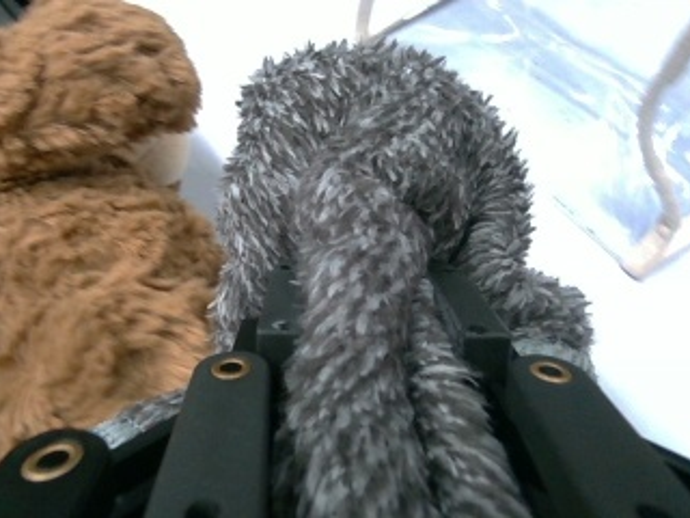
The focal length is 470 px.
Of the two, the grey plush at pixel (367, 249) and the point at (617, 154), the one nearest the camera is the grey plush at pixel (367, 249).
Looking through the camera, the bear at pixel (22, 268) is about 15.1 centimeters away.
Measured from the camera, the point at (512, 191) is 12.0 centimeters away.
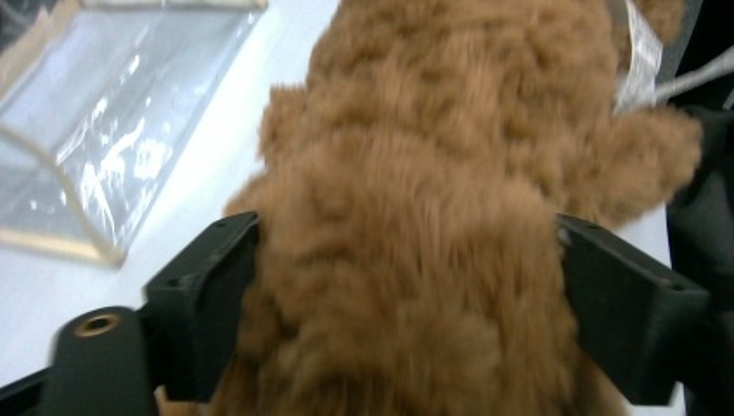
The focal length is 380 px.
Of the two, the point at (534, 184) and the point at (210, 274), the one nearest the camera is the point at (210, 274).
Looking through the camera, the point at (639, 78) is about 15.6 centimeters away.
Measured from the camera, the fur at pixel (407, 227) is 8.5 centimeters away.
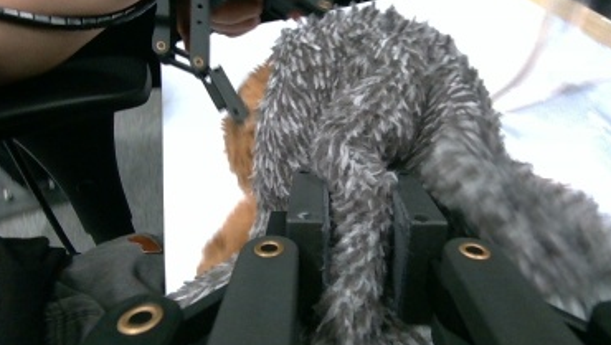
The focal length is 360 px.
Of the two, the point at (560, 43) and the point at (314, 193), the one nearest the camera is the point at (314, 193).
Looking through the camera, the point at (524, 225) is about 8.7 centimeters away.
Measured from the camera, the fuzzy garment at pixel (362, 122) is 9.9 centimeters away.
